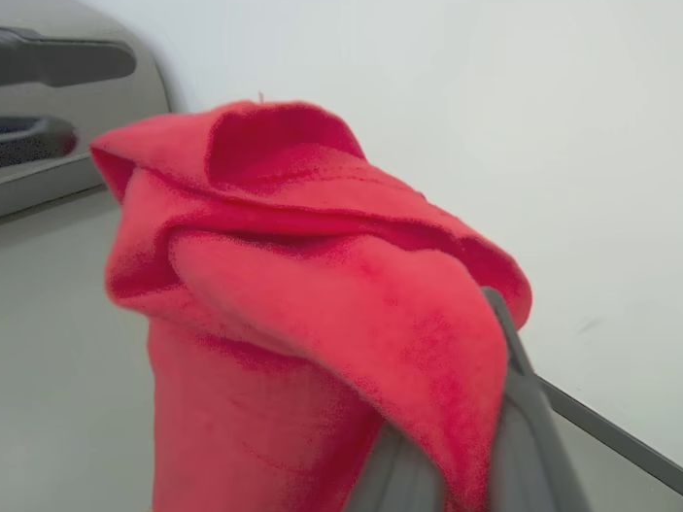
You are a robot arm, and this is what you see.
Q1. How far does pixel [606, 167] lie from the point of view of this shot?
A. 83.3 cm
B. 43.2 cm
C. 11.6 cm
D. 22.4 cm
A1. B. 43.2 cm

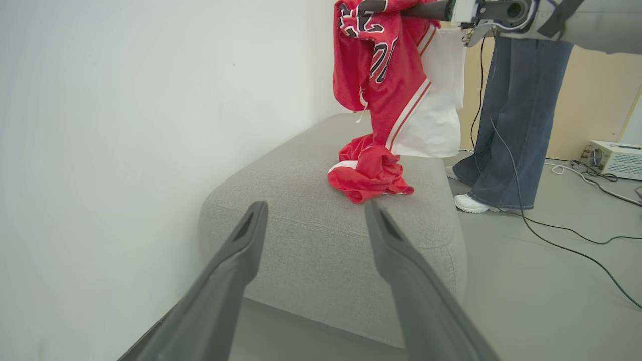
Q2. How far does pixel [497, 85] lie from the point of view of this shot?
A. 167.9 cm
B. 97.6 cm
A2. B. 97.6 cm

